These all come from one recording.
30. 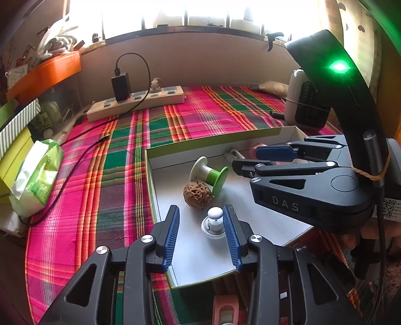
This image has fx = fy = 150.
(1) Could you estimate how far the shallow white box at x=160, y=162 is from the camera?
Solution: Approximately 18.9 cm
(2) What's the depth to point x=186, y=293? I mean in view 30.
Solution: Approximately 10.0 cm
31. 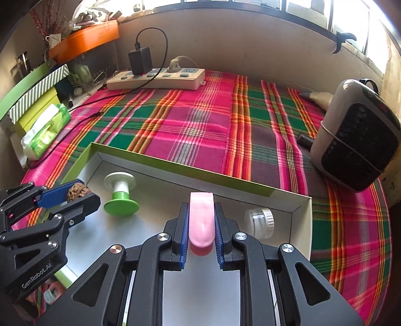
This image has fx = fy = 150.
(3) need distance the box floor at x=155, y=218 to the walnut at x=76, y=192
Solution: Approximately 8.3 cm
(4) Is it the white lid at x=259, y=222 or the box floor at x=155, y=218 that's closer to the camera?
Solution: The white lid
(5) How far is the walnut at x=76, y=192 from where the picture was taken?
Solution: Approximately 11.1 cm
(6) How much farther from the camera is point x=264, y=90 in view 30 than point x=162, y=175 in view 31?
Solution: 29.2 cm
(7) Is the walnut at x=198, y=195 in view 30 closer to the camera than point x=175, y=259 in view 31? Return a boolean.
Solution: False
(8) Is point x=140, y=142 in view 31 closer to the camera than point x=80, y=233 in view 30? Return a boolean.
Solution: False
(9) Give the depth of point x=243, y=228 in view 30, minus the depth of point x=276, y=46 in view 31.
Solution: -18.2 cm
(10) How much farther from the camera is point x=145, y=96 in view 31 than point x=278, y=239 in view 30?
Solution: 14.7 cm
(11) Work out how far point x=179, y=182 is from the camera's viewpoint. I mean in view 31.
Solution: Approximately 15.1 cm
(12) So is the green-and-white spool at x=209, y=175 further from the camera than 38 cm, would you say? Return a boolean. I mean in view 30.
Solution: False
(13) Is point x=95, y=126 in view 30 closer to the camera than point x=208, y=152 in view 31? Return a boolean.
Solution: False
